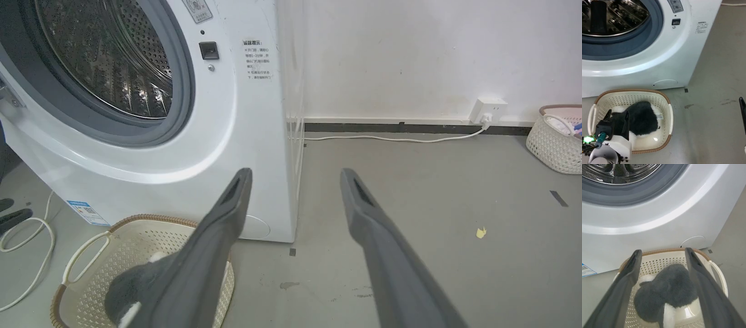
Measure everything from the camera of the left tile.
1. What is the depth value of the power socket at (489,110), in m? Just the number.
0.793
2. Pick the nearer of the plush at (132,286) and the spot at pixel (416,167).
plush at (132,286)
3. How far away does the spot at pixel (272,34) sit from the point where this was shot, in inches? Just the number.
10.0
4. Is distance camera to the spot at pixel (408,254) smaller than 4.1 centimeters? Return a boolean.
False
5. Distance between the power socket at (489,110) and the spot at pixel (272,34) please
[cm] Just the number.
92.4
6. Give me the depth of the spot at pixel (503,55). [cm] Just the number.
69.7
